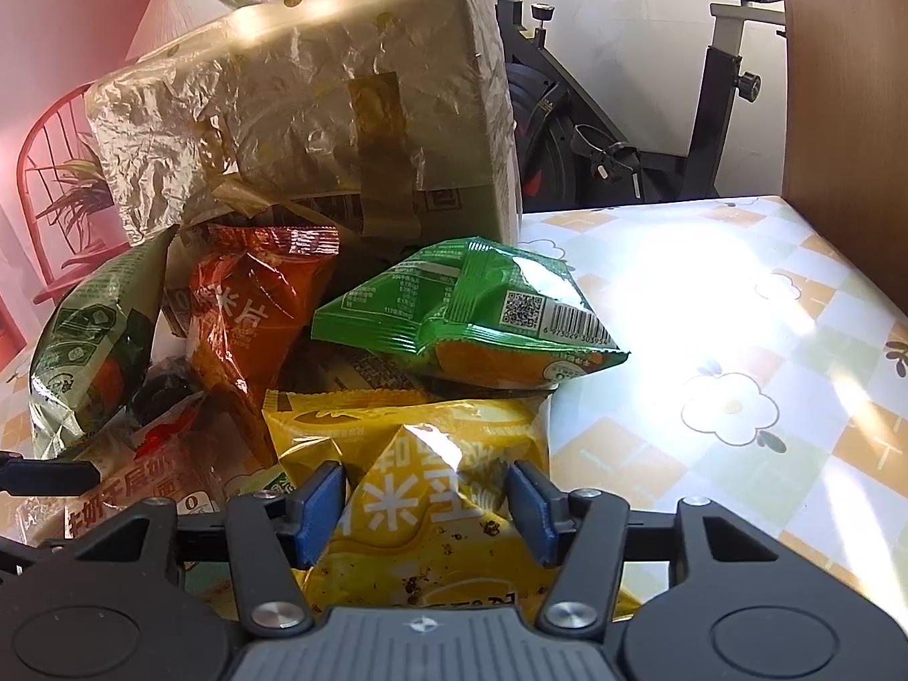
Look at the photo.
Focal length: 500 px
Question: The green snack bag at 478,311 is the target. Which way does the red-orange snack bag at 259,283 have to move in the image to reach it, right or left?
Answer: right

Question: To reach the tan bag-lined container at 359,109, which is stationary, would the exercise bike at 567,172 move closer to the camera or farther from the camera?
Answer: closer

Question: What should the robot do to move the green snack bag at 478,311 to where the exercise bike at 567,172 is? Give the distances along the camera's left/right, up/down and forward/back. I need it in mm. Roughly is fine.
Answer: right: 305 mm, up: 392 mm, forward: 863 mm

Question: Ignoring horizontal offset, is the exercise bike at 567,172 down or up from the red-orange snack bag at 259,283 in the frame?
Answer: up

